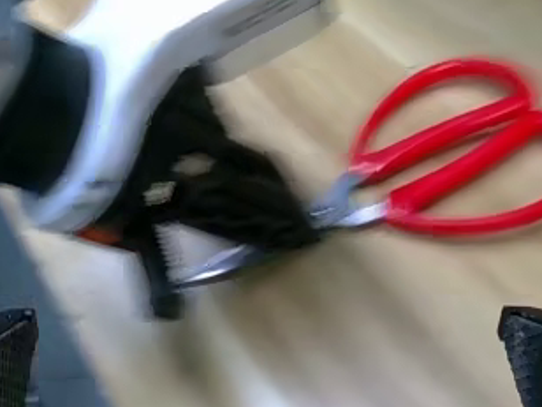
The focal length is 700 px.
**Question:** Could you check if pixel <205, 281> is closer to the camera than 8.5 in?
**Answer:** no

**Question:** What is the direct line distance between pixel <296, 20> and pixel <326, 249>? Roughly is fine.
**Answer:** approx. 4 in

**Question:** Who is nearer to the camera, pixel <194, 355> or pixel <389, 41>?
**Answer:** pixel <194, 355>

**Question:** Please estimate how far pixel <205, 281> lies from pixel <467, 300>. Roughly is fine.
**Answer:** approx. 4 in

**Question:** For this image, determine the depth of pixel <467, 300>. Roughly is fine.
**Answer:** approx. 10 in

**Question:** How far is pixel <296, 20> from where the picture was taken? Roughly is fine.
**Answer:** approx. 8 in

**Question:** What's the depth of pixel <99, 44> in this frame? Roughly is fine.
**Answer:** approx. 8 in

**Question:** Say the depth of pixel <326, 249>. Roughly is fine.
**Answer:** approx. 11 in

